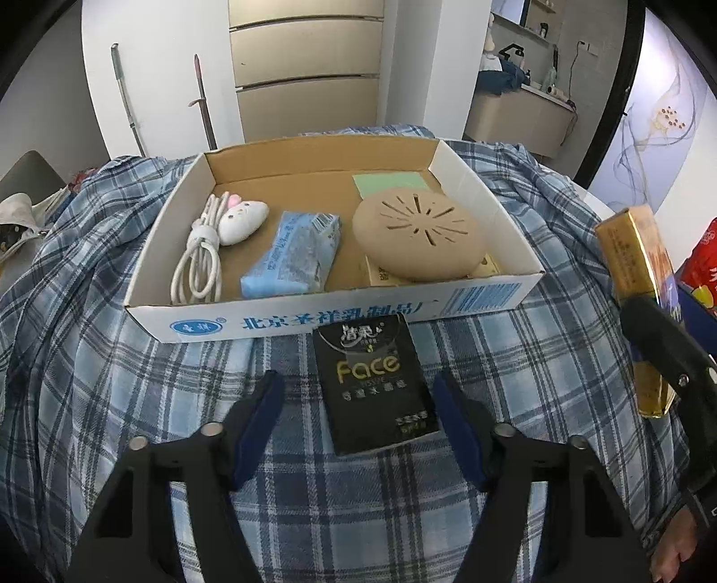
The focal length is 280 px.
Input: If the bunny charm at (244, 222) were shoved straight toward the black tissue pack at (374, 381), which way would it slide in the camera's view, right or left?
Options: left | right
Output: right
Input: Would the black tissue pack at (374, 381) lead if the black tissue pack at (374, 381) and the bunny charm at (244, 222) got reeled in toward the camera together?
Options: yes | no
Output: yes
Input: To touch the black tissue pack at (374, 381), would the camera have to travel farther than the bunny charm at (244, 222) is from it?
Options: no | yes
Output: no
